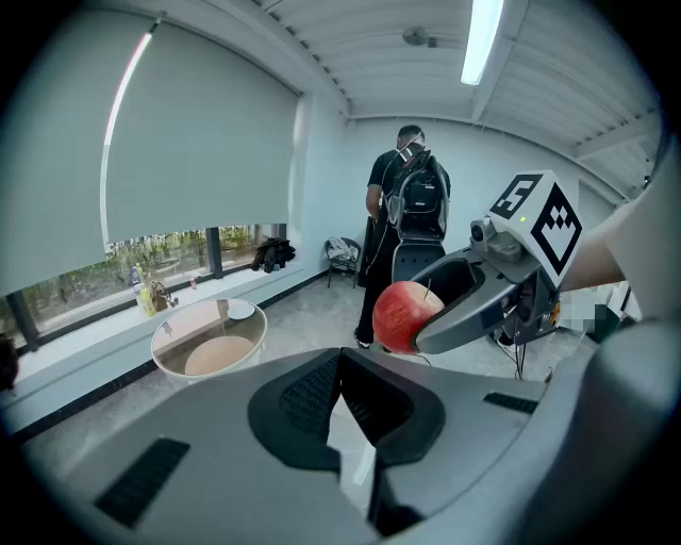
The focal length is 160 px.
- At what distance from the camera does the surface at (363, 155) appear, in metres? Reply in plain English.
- The z-distance from the camera to the surface at (363, 155) is 2.51 m.
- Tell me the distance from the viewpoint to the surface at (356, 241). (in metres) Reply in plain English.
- In this image, the depth of the surface at (356, 241) is roughly 2.93 m.
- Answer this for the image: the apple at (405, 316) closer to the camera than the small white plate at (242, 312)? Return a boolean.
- true
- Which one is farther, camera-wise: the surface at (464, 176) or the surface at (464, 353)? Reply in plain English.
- From the camera's viewpoint, the farther of the surface at (464, 176) and the surface at (464, 353) is the surface at (464, 176).
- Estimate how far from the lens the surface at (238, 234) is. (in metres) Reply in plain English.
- The scene depth at the surface at (238, 234) is 1.71 m.
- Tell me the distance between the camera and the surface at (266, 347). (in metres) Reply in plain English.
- The distance from the camera to the surface at (266, 347) is 1.25 m.
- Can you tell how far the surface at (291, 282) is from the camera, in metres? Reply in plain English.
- The distance between the lens and the surface at (291, 282) is 2.13 m.
